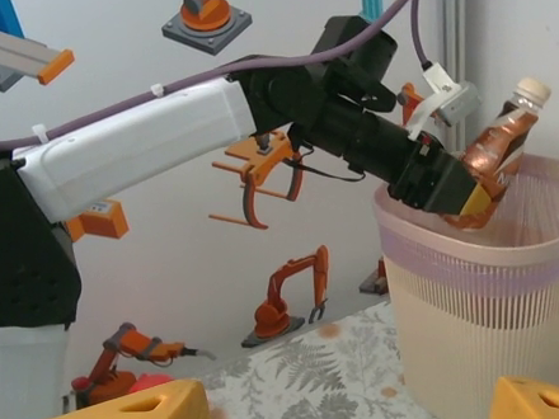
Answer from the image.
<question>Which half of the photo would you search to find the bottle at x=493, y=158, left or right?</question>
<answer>Right</answer>
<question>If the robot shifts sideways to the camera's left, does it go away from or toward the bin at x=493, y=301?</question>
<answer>Away from</answer>
